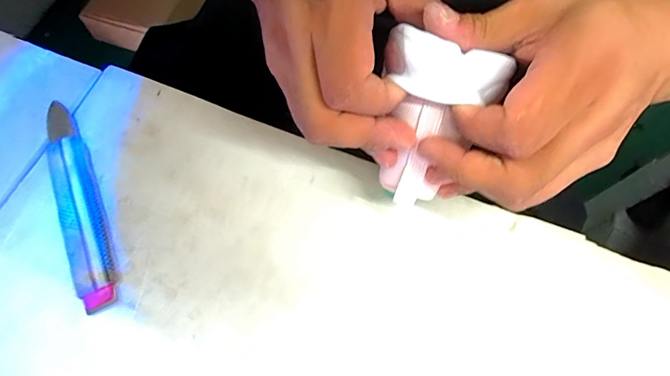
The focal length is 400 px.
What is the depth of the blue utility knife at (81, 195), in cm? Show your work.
Edges: (59, 101), (102, 309)
Real size across the line of sight: about 14.7 cm
Apparent size = sqrt((102 - 59)^2 + (309 - 101)^2) = 212 px
Distance = focal length * real size / apparent size = 400 * 14.7 / 212 = 27.7 cm
